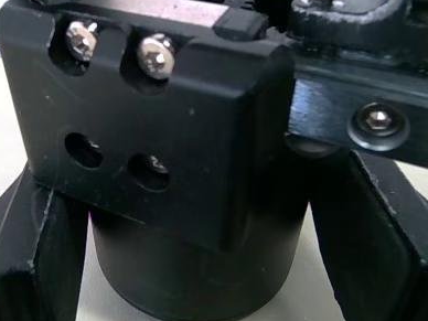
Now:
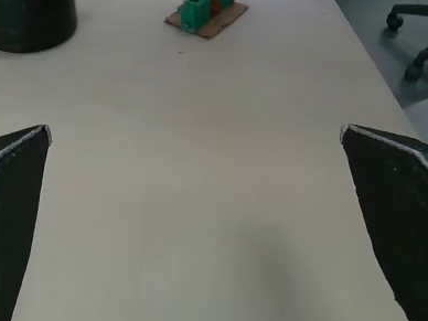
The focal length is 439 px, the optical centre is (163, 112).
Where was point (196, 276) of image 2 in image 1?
out of view
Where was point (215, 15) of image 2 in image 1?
out of view
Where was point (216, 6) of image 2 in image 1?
out of view
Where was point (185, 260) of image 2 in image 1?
out of view
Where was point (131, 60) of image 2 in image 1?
out of view
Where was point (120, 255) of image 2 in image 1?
out of view
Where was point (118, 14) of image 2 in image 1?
hidden
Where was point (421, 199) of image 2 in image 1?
on the gripper
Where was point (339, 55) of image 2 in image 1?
out of view
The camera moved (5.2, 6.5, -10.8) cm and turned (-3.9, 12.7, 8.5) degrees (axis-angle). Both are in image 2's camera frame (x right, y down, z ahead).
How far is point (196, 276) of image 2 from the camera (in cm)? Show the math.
Match in image 1: out of view, so can't triangulate
Depth: about 11.9 cm
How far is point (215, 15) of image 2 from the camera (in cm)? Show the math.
Match in image 1: out of view, so can't triangulate
Depth: about 22.6 cm
